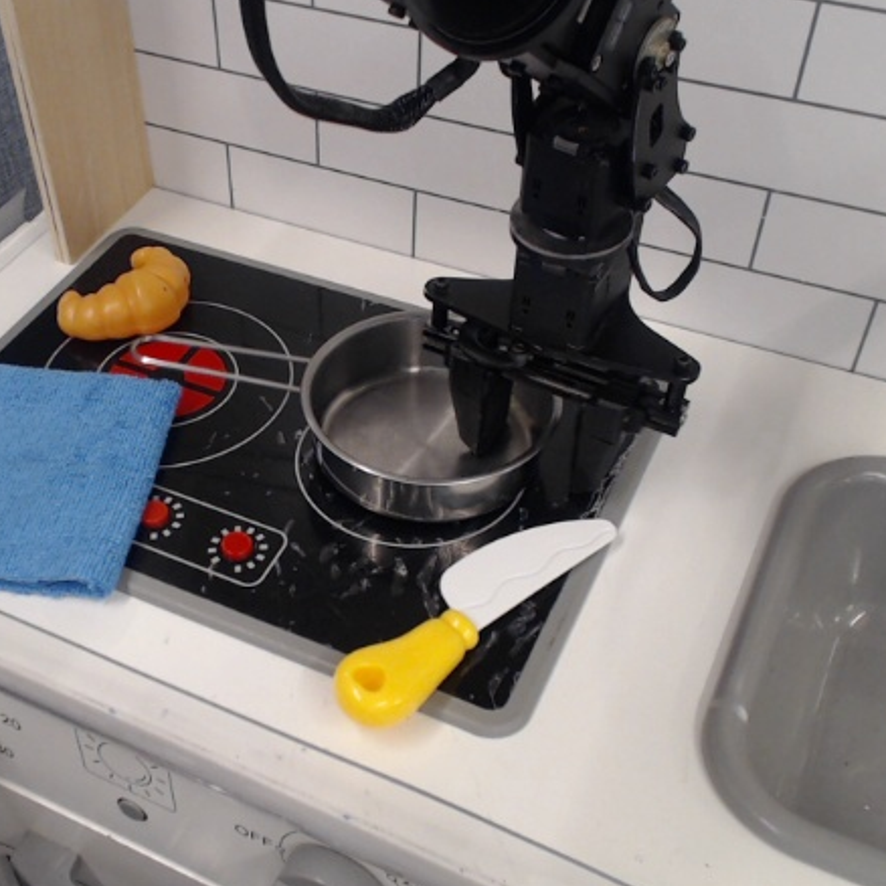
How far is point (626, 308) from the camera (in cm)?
44.1
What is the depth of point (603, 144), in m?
0.37
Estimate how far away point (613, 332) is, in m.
0.43
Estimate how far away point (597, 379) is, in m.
0.44
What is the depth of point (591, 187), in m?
0.38
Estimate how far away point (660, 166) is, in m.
0.38
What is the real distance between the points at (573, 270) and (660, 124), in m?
0.05
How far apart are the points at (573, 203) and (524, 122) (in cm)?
3.0
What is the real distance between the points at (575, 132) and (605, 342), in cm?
8.1
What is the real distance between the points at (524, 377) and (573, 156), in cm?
10.1
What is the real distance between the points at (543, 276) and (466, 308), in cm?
4.1
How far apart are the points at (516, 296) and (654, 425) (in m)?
0.07
